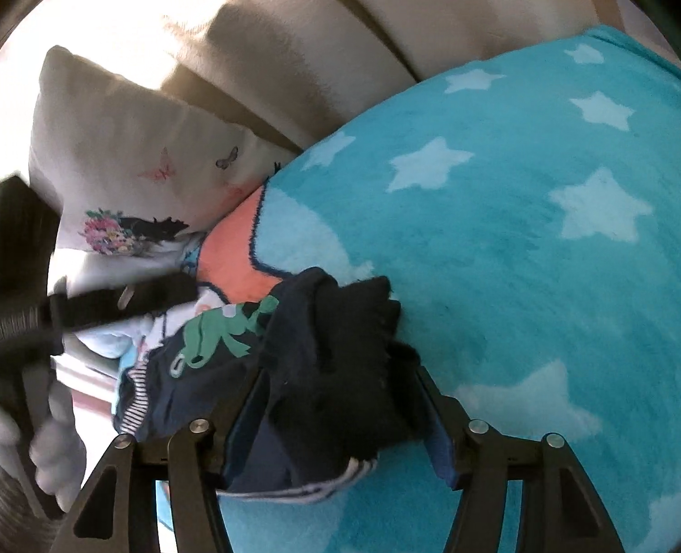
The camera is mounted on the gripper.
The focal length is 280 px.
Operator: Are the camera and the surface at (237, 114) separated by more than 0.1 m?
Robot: Yes.
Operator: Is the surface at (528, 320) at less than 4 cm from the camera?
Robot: No.
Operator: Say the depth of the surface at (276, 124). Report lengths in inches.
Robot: I'd say 10.8 in.
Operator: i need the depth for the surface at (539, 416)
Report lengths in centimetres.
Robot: The depth is 7.9 cm.
